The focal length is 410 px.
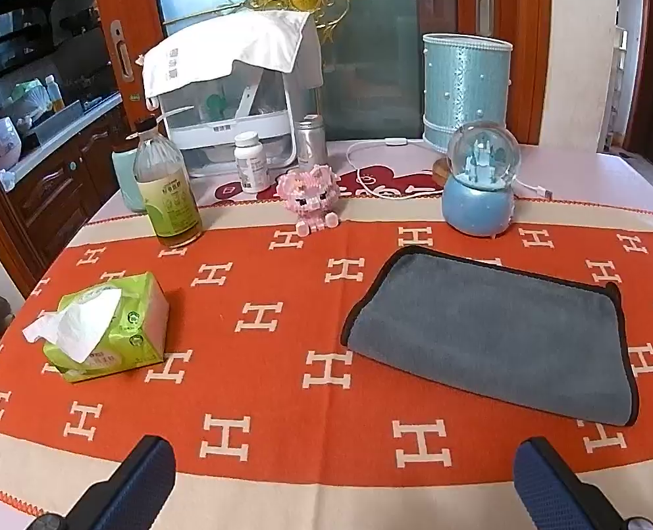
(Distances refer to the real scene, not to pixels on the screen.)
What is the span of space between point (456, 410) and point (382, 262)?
219mm

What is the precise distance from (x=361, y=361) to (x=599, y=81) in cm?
81.1

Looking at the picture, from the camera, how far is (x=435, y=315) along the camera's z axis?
41.0cm

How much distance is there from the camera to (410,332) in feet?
1.278

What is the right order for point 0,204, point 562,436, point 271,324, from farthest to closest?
1. point 0,204
2. point 271,324
3. point 562,436

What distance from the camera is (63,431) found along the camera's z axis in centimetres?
34.3

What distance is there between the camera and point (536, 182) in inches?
25.33

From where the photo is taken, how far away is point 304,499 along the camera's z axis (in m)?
0.279

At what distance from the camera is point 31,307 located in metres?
0.523

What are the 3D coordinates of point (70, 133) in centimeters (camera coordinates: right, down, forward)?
(-111.9, -62.4, 146.3)

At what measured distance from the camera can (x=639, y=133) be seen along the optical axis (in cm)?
244.2

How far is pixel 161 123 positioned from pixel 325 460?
680 millimetres

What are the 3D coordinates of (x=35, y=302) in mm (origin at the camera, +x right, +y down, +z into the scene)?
(-473, 41, 532)

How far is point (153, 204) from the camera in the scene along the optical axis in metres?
0.527

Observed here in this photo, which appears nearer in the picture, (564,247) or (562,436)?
(562,436)

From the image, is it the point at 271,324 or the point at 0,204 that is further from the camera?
the point at 0,204

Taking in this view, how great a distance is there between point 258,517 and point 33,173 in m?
1.585

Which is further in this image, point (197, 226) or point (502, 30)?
point (502, 30)

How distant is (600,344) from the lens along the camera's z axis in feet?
1.144

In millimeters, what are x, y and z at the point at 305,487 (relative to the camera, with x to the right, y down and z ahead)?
(-18, 176, 287)

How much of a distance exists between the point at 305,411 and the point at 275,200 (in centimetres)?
39.1

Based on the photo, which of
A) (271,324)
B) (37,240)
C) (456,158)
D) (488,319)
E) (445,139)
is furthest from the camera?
(37,240)

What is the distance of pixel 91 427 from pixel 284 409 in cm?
21.1
